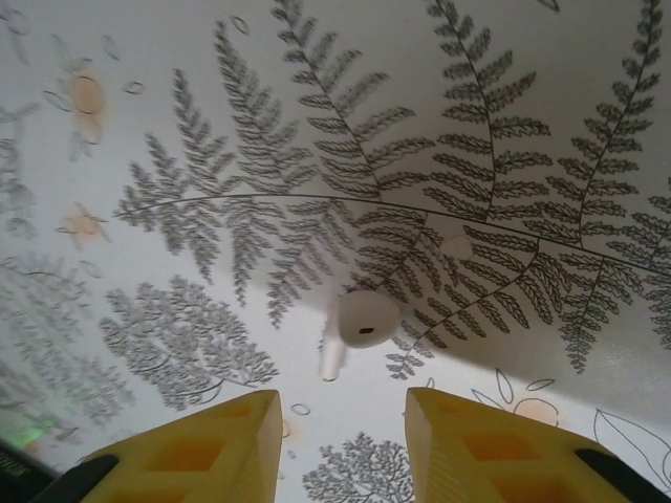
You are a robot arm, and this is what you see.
Q: Given 5 cm, is the spot at (x=452, y=52) nearer the camera than that? Yes or no?
A: no
Q: what is distance of the long printed fern frond at (x=345, y=201) to the camera
In cm, please. Roughly is fine.
A: 10 cm
Q: Please estimate how far the spot at (x=69, y=198) lies from the long printed fern frond at (x=345, y=201). In cm, please. Roughly is fine.
A: 10 cm
Q: depth from camera for the spot at (x=296, y=121)
In cm, please. Roughly is fine.
A: 10 cm
Q: how far the spot at (x=296, y=121) from the spot at (x=520, y=432)
In cm, please. Roughly is fine.
A: 8 cm
Q: How far away does the spot at (x=69, y=198) sit from the point where this was shot, in cm? Roughly is fine.
A: 14 cm
Q: Between the spot at (x=452, y=52) and the spot at (x=225, y=38), what's the distance, in cm? Roughly is fine.
A: 6 cm
Q: distance camera the spot at (x=225, y=38)
In cm, please. Roughly is fine.
A: 10 cm
